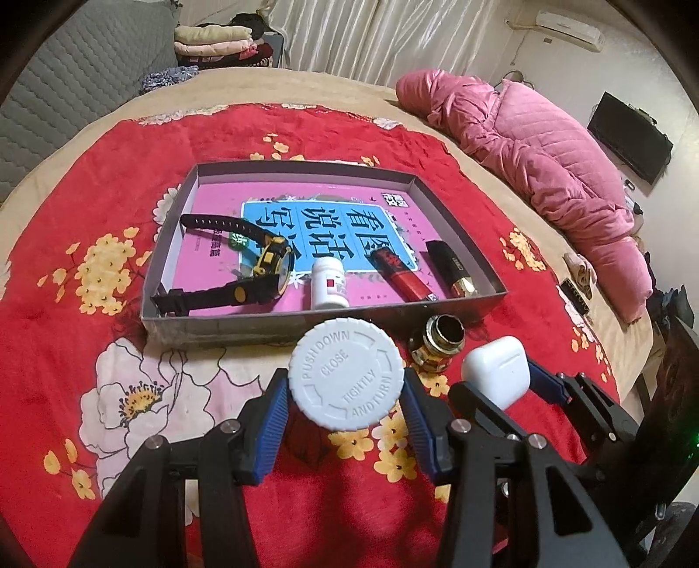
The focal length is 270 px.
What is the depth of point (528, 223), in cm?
50.6
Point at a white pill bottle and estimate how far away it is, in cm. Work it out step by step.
Location: (328, 292)
Endpoints: (311, 284), (345, 281)
Size in pixels = √((345 − 311)² + (284 − 281)²) = 34 px
Real size ≈ 2.4 cm
Distance = focal length × real size / size in pixels = 270 × 2.4 / 34 = 19.1 cm
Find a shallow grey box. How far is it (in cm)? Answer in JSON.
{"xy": [399, 320], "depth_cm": 20.2}
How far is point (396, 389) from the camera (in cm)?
10.7
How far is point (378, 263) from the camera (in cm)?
24.7
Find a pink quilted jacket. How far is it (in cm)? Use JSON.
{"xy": [513, 131], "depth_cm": 63.7}
